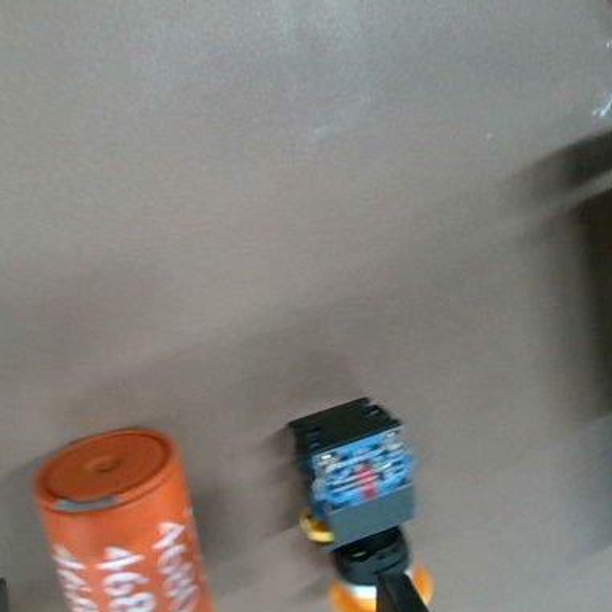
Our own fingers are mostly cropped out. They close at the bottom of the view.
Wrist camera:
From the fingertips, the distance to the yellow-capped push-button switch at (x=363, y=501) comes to 0.077 m.
